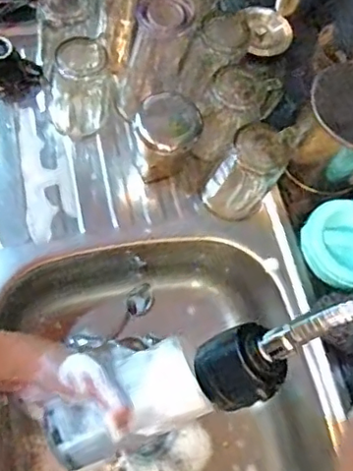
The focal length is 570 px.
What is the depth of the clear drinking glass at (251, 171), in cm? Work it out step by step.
Endpoints: (275, 129), (218, 217)
Real span ≈ 12.1 cm
Apparent span = √((275 - 218)² + (217 - 129)²) = 105 px
Depth = focal length × real span / apparent span = 570 × 12.1 / 105 = 65.7 cm
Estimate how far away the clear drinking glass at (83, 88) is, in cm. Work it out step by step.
Endpoints: (79, 37), (79, 140)
Real span ≈ 12.4 cm
Apparent span = 140 - 37 = 103 px
Depth = focal length × real span / apparent span = 570 × 12.4 / 103 = 68.6 cm
